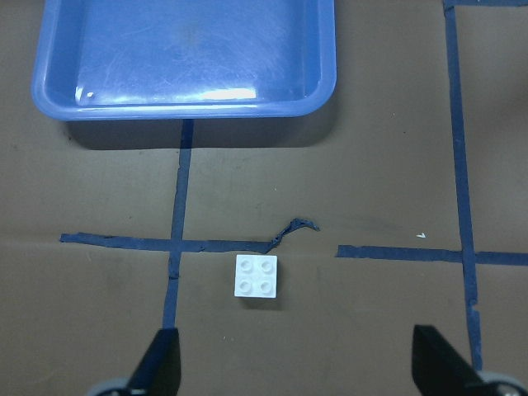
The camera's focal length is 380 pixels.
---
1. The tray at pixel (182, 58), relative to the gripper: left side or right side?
left
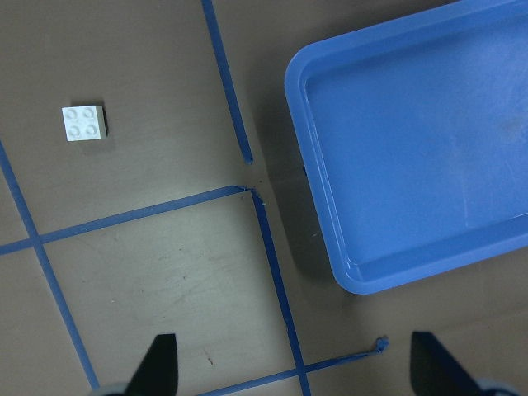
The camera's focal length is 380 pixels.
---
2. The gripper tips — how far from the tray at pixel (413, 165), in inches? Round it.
12
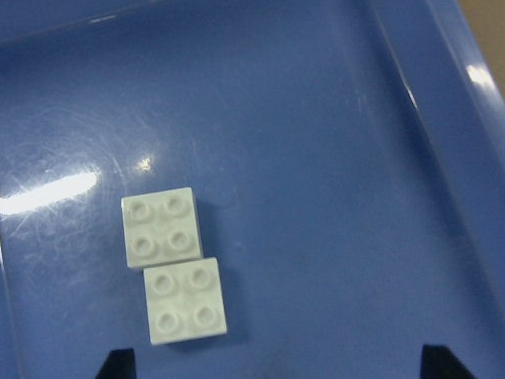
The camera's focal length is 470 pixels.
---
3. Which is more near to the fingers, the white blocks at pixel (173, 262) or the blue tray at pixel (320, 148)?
white blocks
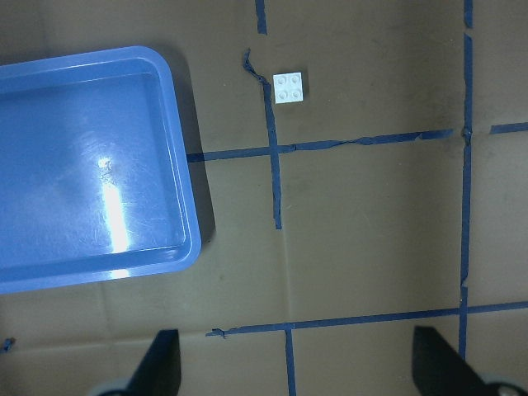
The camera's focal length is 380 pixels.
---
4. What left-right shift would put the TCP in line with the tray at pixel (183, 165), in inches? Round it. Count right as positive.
-4
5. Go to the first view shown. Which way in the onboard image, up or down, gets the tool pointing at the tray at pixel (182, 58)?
up
